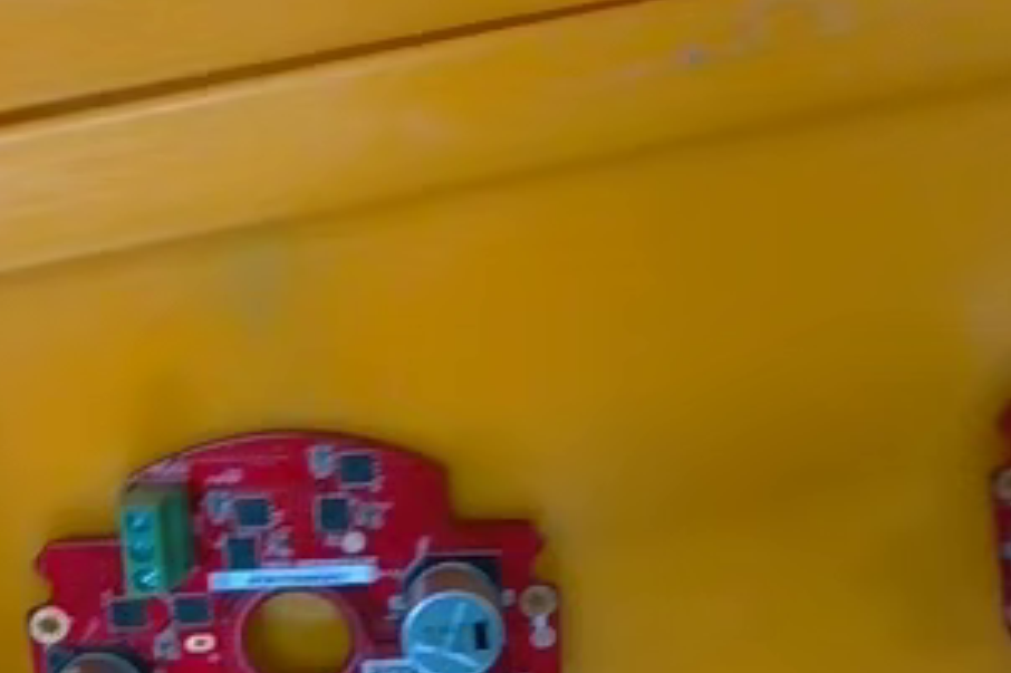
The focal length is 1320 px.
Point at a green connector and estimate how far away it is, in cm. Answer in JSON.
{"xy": [155, 530], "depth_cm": 21.0}
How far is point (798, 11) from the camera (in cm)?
13.7
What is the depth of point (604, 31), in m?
0.14
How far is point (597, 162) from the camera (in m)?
0.21
